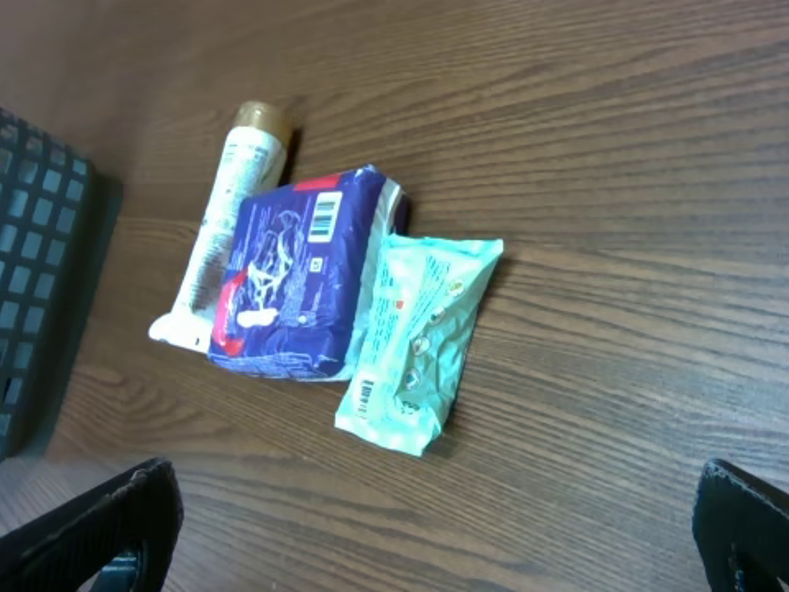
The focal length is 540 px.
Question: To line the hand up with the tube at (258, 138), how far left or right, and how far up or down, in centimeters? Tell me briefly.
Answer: 13.5cm left and 1.0cm up should do it.

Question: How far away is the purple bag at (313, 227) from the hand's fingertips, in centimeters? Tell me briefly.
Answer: 25.6cm.

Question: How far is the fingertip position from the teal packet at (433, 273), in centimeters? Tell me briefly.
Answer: 21.5cm.

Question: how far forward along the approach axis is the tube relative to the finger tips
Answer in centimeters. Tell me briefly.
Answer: Approx. 34.3cm.

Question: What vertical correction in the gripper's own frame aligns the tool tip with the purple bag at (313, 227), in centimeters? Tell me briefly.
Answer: It's 2.8cm down in the gripper's frame.

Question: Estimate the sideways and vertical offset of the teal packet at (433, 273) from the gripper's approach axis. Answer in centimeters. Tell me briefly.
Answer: Move the gripper 0.2cm left and 4.5cm down.

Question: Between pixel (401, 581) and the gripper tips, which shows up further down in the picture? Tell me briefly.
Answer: Pixel (401, 581) is further down in the picture.

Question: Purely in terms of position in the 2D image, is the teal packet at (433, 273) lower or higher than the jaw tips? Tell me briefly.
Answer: In the 2D image, the teal packet at (433, 273) appears higher than the jaw tips.

